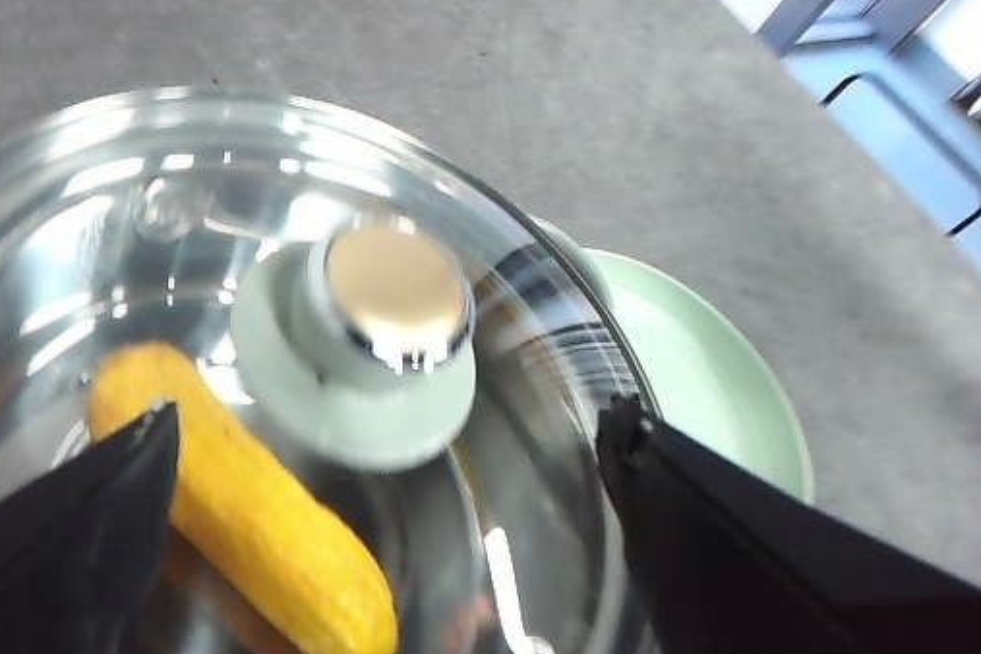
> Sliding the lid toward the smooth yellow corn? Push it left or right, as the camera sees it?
left
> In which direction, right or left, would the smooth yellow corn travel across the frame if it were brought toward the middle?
right
